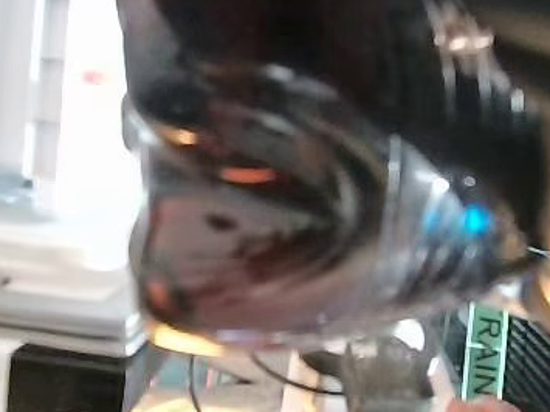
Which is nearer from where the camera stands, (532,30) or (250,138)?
(532,30)

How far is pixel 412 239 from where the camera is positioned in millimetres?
75

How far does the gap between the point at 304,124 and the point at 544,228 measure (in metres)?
0.04

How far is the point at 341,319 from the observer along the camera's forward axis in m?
0.08

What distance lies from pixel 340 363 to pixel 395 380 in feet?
0.09

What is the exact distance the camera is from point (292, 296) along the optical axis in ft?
0.25

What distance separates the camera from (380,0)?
0.07m

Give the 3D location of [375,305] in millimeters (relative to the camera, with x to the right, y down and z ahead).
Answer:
(17, 16, 78)

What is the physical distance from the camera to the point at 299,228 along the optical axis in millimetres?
74

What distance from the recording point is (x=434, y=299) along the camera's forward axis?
8.2 cm

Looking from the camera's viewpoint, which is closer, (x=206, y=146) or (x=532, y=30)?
(x=532, y=30)

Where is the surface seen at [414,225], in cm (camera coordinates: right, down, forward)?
(2.2, 0.3, 7.5)

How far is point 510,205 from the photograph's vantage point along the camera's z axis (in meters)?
0.08

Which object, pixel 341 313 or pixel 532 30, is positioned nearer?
pixel 532 30

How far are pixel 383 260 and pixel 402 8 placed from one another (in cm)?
3.8

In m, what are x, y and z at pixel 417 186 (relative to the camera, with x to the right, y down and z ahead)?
(0.022, -0.003, 0.074)

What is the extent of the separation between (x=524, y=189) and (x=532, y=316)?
33mm

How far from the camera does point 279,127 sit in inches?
2.84

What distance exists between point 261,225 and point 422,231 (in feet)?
0.08

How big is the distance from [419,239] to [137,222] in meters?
0.04

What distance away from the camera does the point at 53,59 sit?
252mm
